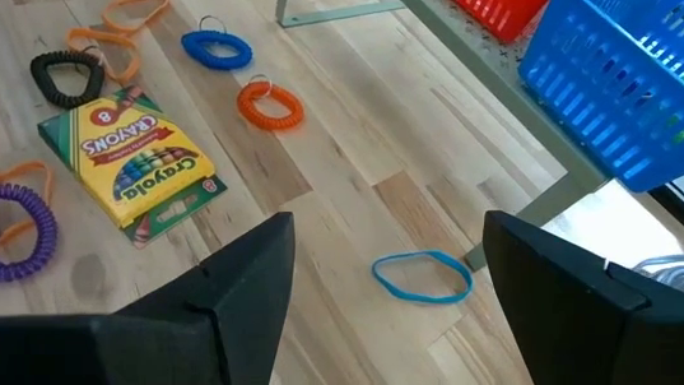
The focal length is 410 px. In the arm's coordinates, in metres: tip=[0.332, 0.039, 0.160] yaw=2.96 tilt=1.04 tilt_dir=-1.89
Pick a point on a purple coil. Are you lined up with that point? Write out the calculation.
Purple coil: pixel (0, 230)
Spot straight below the gripper: (306, 364)
Error right in the image ~ -0.190 m
Error up in the image ~ 0.059 m
Image right, in the arm's axes = (cos(yaw), sin(yaw)) = (cos(2.96), sin(2.96)) = (-0.984, 0.181)
Image up, in the arm's axes = (-sin(yaw), cos(yaw)) = (-0.181, -0.984)
Move = error right * image right + error up * image up = -0.190 * (-0.984, 0.181) + 0.059 * (-0.181, -0.984) = (0.176, -0.092) m
Goal = tip + move = (0.332, 0.039) + (0.176, -0.092) = (0.508, -0.053) m
Distance to move = sqrt(0.176**2 + (-0.092)**2) = 0.199 m
Lined up (within 0.02 m)? 0.199 >= 0.02, so no
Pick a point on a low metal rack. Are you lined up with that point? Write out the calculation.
Low metal rack: pixel (478, 54)
Spot straight below the gripper: (306, 364)
Error right in the image ~ 0.075 m
Error up in the image ~ 0.151 m
Image right, in the arm's axes = (cos(yaw), sin(yaw)) = (cos(2.96), sin(2.96)) = (-0.984, 0.181)
Image up, in the arm's axes = (-sin(yaw), cos(yaw)) = (-0.181, -0.984)
Move = error right * image right + error up * image up = 0.075 * (-0.984, 0.181) + 0.151 * (-0.181, -0.984) = (-0.101, -0.135) m
Goal = tip + move = (0.332, 0.039) + (-0.101, -0.135) = (0.231, -0.096) m
Distance to move = sqrt((-0.101)**2 + (-0.135)**2) = 0.169 m
Lined up (within 0.02 m)? 0.169 >= 0.02, so no
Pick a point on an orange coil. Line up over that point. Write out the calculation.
Orange coil: pixel (271, 105)
Spot straight below the gripper: (306, 364)
Error right in the image ~ -0.049 m
Error up in the image ~ 0.205 m
Image right, in the arm's axes = (cos(yaw), sin(yaw)) = (cos(2.96), sin(2.96)) = (-0.984, 0.181)
Image up, in the arm's axes = (-sin(yaw), cos(yaw)) = (-0.181, -0.984)
Move = error right * image right + error up * image up = -0.049 * (-0.984, 0.181) + 0.205 * (-0.181, -0.984) = (0.011, -0.211) m
Goal = tip + move = (0.332, 0.039) + (0.011, -0.211) = (0.343, -0.172) m
Distance to move = sqrt(0.011**2 + (-0.211)**2) = 0.211 m
Lined up before the move (within 0.02 m)? 0.211 >= 0.02, so no
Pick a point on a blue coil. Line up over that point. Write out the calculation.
Blue coil: pixel (218, 50)
Spot straight below the gripper: (306, 364)
Error right in the image ~ -0.107 m
Error up in the image ~ 0.259 m
Image right, in the arm's axes = (cos(yaw), sin(yaw)) = (cos(2.96), sin(2.96)) = (-0.984, 0.181)
Image up, in the arm's axes = (-sin(yaw), cos(yaw)) = (-0.181, -0.984)
Move = error right * image right + error up * image up = -0.107 * (-0.984, 0.181) + 0.259 * (-0.181, -0.984) = (0.058, -0.274) m
Goal = tip + move = (0.332, 0.039) + (0.058, -0.274) = (0.390, -0.235) m
Distance to move = sqrt(0.058**2 + (-0.274)**2) = 0.280 m
Lined up before the move (within 0.02 m)? 0.280 >= 0.02, so no
